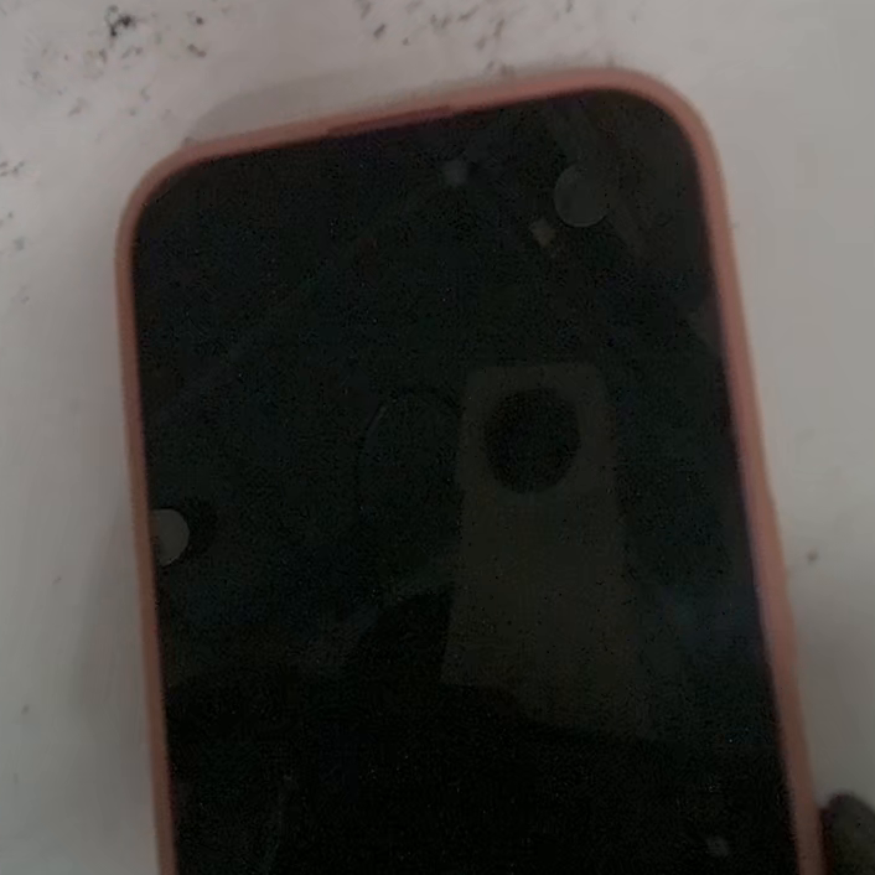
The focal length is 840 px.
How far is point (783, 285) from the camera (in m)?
0.10
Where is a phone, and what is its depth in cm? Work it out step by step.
Pixel: (492, 823)
Edges: (144, 645), (782, 587)
Span in pixels = sqrt((782 - 144)**2 + (645 - 587)**2) = 641 px
True span ~ 7.4 cm
Distance from the camera = focal length * true span / span in pixels = 840 * 7.4 / 641 = 9.7 cm
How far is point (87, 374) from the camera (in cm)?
11.8
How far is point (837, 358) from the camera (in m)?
0.10
